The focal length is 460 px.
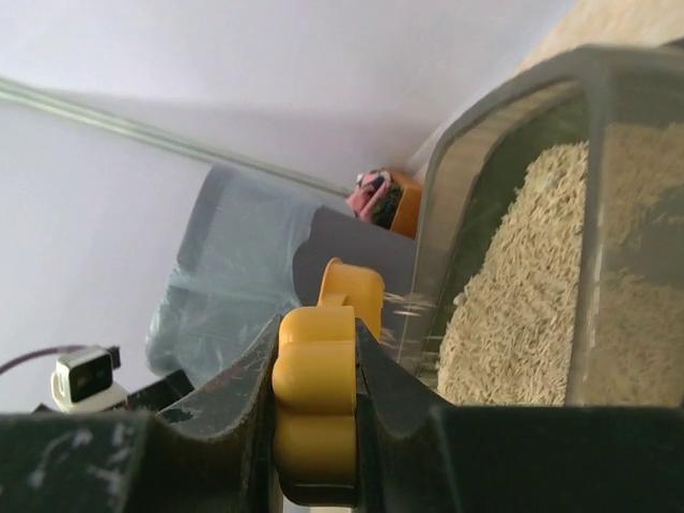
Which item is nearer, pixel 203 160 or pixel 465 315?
pixel 465 315

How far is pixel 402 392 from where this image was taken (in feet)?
0.290

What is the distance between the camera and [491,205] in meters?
0.397

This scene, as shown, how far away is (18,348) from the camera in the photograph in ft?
2.887

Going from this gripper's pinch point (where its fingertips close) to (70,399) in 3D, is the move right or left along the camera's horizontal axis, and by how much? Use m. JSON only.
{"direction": "left", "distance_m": 0.243}

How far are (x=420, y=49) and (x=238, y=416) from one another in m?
0.647

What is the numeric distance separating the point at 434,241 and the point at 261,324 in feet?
0.607

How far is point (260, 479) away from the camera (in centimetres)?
8.7

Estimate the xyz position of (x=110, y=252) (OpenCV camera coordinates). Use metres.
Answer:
(-0.487, -0.008, 0.961)

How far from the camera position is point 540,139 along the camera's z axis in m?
0.351

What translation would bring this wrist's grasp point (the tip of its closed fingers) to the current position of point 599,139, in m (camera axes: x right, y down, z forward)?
(0.102, -0.065, 0.024)

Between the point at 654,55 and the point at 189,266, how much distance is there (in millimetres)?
385

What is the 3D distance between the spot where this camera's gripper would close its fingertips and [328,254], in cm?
32.6

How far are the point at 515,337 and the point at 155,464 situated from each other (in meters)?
0.329

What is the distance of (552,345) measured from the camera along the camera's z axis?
0.999ft

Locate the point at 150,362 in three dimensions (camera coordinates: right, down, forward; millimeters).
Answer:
(-189, 104, 448)

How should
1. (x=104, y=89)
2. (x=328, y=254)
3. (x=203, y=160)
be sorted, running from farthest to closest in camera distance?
(x=203, y=160)
(x=104, y=89)
(x=328, y=254)

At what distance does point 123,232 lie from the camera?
97.6 centimetres

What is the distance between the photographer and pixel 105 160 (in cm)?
99.9

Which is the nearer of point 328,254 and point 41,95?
point 328,254

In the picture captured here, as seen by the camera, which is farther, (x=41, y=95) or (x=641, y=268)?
(x=41, y=95)

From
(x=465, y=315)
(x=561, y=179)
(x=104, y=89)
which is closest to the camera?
(x=561, y=179)

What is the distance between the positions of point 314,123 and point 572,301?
2.126 ft

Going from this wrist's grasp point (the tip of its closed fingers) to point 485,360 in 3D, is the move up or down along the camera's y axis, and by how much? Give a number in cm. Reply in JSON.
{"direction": "down", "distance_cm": 5.8}

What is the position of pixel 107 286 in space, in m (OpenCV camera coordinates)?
(-0.486, 0.063, 0.944)

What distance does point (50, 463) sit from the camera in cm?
3.1

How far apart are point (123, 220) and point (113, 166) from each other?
0.127m
